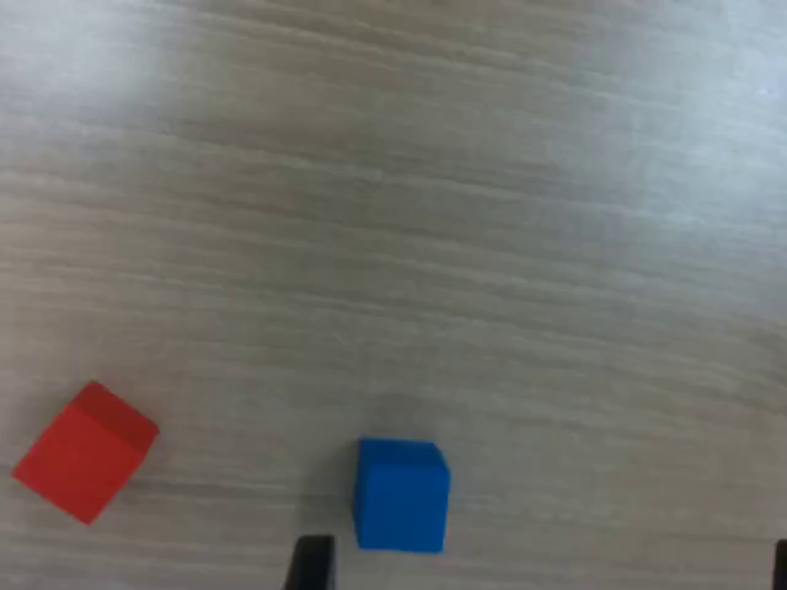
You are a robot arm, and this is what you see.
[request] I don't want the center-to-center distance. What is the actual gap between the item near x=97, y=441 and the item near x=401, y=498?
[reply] About 6.0 centimeters
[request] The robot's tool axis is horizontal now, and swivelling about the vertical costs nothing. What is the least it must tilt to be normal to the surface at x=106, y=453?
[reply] About 87 degrees
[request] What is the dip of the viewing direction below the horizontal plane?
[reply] About 79 degrees
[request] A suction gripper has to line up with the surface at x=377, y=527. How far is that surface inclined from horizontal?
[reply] About 1 degree
